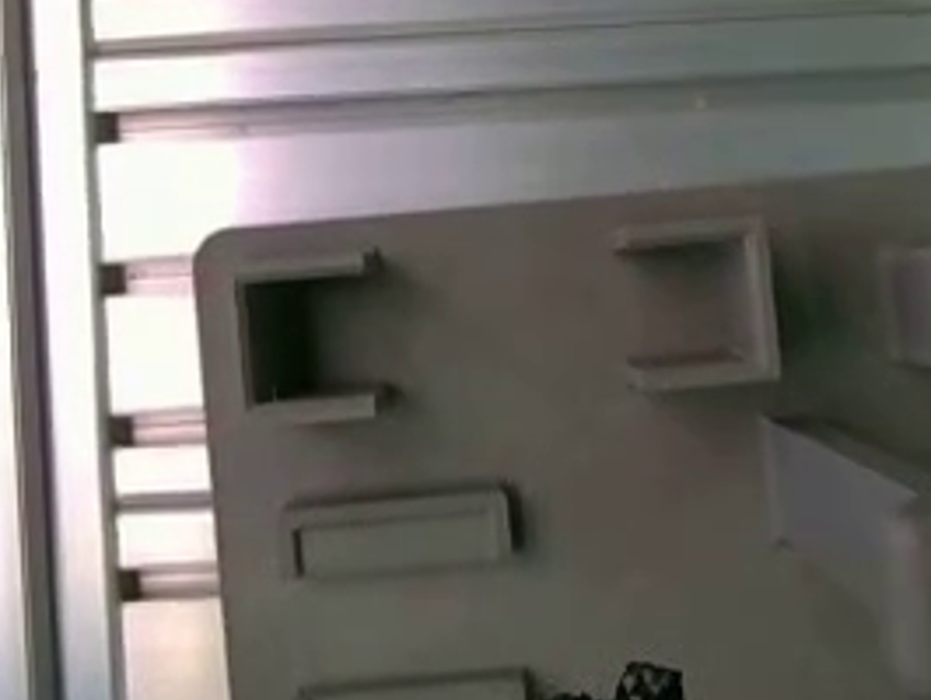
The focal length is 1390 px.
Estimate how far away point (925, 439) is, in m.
0.359
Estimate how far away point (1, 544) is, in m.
0.359
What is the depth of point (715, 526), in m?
0.357
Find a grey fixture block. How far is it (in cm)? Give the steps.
Position in the image: (425, 530)
Edges: (283, 545), (513, 525)
Span in pixels = √((513 - 283)² + (545 - 525)²) = 231 px
True span ≈ 5.7 cm
Distance from the camera = focal length · true span / span in pixels = 1390 · 5.7 / 231 = 34.3 cm
